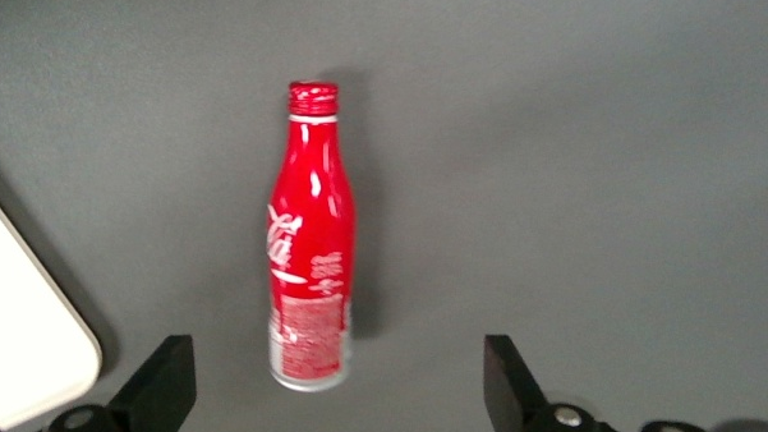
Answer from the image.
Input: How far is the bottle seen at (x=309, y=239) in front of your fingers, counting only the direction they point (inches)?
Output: 4.6 in
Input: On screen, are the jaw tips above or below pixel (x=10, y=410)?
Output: Above
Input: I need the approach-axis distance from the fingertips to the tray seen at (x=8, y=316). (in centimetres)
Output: 15.9 cm
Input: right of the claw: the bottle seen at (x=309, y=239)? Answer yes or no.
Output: No
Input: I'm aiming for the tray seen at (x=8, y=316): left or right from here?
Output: Left
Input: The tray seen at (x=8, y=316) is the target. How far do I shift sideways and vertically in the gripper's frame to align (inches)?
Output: 8.9 in to the left / 2.4 in down
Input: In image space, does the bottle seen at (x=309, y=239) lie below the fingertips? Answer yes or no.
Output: No
